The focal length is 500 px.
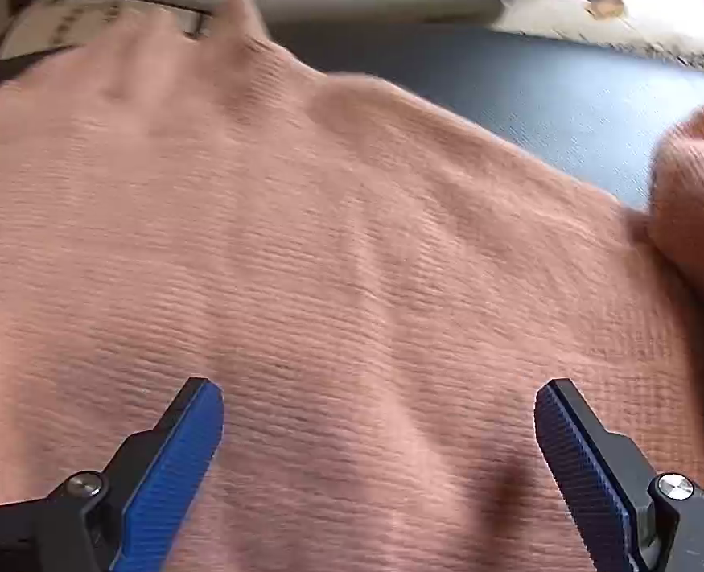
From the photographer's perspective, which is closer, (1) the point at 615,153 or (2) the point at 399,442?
(2) the point at 399,442

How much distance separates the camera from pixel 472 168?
0.19 m

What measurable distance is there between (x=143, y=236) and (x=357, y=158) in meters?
0.09

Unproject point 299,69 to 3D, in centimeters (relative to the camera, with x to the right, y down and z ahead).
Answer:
(-2.6, -10.1, 21.8)

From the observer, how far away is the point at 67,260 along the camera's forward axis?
0.17 meters

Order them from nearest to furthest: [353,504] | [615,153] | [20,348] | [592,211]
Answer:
[353,504] < [20,348] < [592,211] < [615,153]

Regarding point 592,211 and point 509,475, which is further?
point 592,211

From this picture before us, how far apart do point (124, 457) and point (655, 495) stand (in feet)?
0.32

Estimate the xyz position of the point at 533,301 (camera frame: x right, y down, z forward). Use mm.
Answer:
(60, 6, 157)

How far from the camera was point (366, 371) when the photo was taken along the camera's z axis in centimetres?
14.3

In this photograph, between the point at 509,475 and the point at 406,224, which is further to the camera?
the point at 406,224

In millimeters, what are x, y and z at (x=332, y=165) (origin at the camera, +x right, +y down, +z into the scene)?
(-8, -47, 192)

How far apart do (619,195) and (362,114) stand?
123mm

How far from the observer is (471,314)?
154 mm

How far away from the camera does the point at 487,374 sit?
142 mm

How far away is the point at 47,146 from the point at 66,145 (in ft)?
0.04

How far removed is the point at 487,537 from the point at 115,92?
26.3 cm

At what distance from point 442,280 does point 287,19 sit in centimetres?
46.6

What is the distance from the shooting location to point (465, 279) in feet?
0.53

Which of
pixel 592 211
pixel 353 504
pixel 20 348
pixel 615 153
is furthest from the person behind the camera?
pixel 615 153

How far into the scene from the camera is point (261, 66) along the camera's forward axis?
219 mm

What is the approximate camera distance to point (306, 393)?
0.14 metres

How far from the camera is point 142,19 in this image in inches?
10.41
